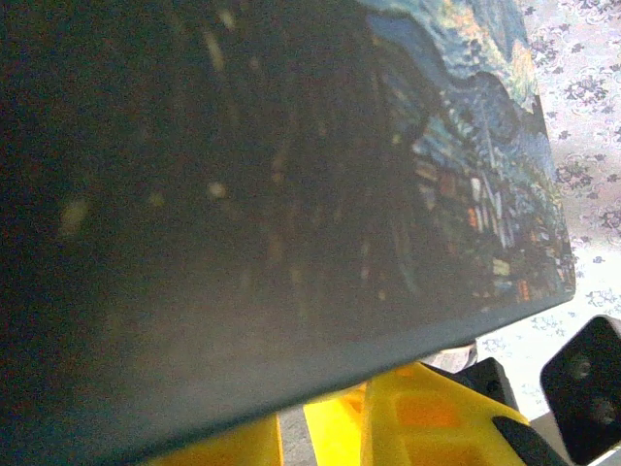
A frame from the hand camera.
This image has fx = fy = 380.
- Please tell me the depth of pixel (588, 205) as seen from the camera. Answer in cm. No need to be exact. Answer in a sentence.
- Pixel (588, 205) has a depth from the camera of 51 cm.
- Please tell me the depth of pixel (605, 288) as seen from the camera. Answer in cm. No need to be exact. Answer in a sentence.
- Pixel (605, 288) has a depth from the camera of 51 cm.
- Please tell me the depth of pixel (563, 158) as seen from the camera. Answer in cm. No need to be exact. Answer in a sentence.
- Pixel (563, 158) has a depth from the camera of 53 cm.
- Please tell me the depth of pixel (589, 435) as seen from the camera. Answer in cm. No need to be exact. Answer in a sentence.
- Pixel (589, 435) has a depth from the camera of 12 cm.
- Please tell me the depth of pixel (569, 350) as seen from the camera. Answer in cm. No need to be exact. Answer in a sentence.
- Pixel (569, 350) has a depth from the camera of 13 cm.
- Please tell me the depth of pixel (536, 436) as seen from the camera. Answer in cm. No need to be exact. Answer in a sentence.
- Pixel (536, 436) has a depth from the camera of 6 cm.
